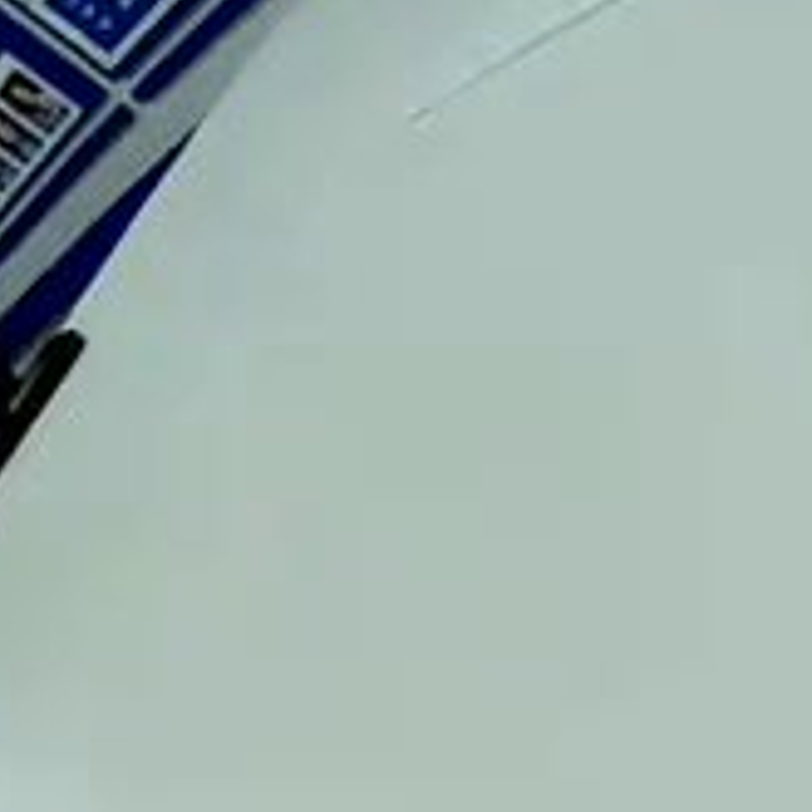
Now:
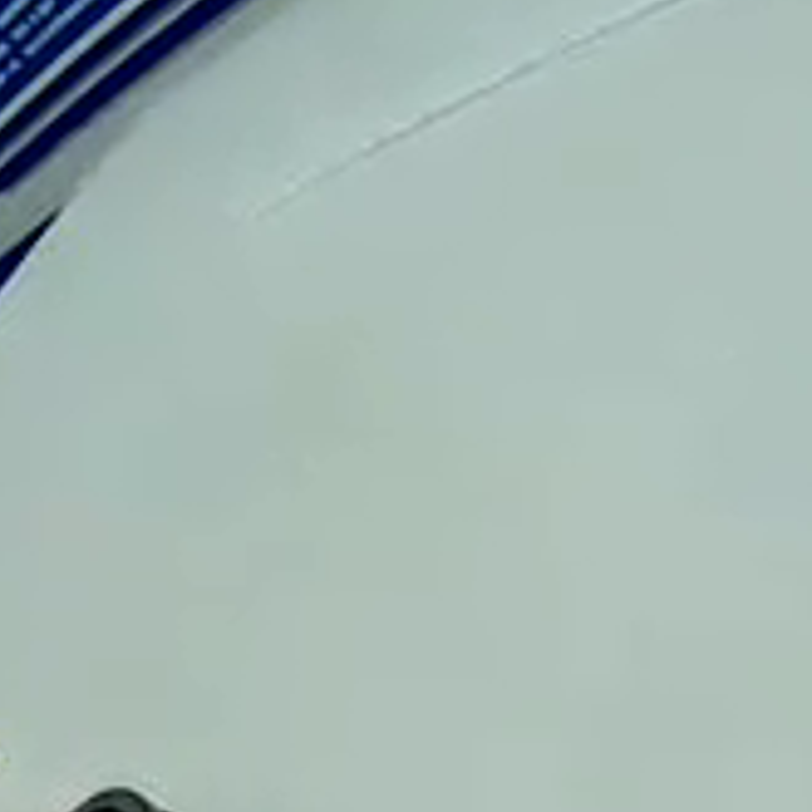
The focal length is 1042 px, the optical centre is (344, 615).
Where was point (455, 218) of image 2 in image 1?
[704, 100]
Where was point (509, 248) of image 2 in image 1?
[794, 139]
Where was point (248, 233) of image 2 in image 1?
[426, 126]
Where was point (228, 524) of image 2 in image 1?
[437, 512]
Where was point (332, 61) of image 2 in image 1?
out of view
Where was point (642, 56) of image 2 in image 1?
out of view
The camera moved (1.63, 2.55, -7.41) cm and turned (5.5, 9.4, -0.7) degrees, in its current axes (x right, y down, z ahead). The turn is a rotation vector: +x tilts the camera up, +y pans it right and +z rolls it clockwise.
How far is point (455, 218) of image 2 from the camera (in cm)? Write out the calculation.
Match in image 1: (704, 100)
Lens distortion: too large to triangulate
Estimated depth ~ 32.9 cm
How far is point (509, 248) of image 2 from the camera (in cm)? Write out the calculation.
Match in image 1: (794, 139)
Lens distortion: too large to triangulate
Estimated depth ~ 29.0 cm
